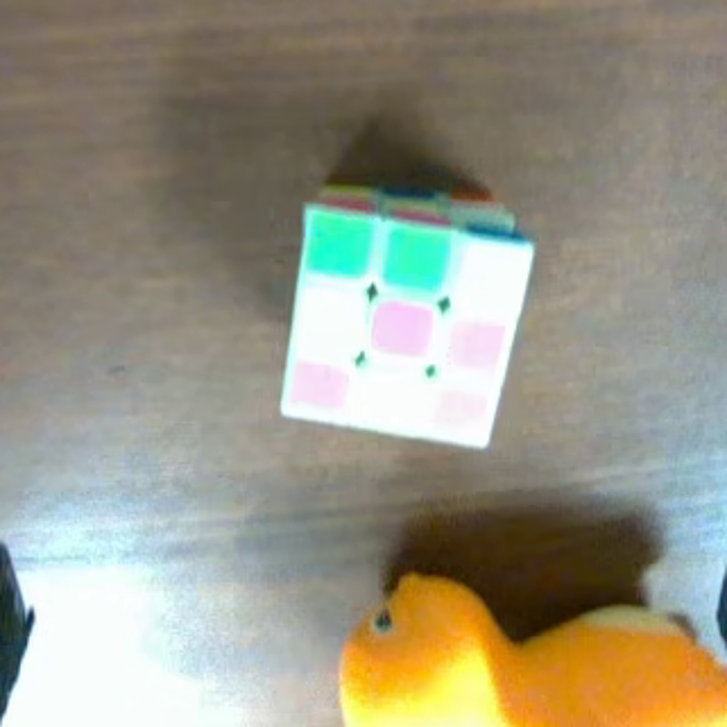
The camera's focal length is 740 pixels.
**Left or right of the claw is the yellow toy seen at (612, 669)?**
right

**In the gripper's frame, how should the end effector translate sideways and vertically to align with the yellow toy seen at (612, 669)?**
The sideways and vertical offset from the gripper's axis to the yellow toy seen at (612, 669) is 7.5 centimetres right and 13.3 centimetres down.

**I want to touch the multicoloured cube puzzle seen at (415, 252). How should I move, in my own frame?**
0.9 centimetres right, 0.8 centimetres up and 9.9 centimetres forward in the gripper frame.

